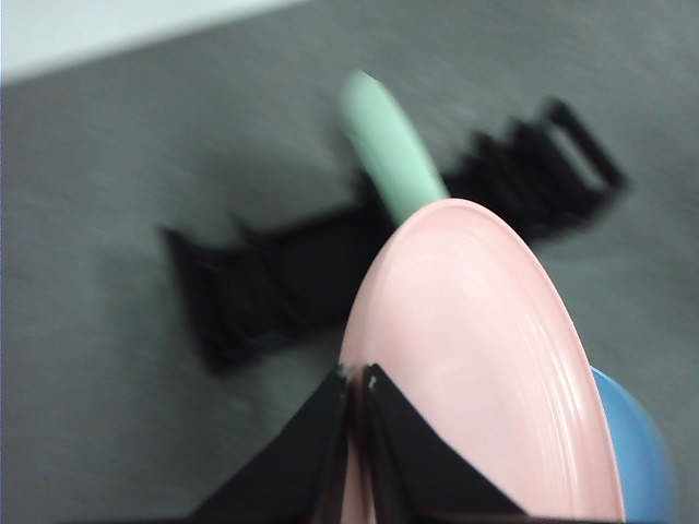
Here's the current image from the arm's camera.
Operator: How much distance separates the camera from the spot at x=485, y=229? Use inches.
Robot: It's 9.6 in away.
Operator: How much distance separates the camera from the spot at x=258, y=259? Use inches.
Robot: It's 18.5 in away.
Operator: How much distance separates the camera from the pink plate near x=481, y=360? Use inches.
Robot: It's 8.8 in away.
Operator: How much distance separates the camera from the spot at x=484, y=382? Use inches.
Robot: It's 8.7 in away.
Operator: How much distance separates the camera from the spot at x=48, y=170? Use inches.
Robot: It's 21.0 in away.
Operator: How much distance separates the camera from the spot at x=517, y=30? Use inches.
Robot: It's 27.0 in away.
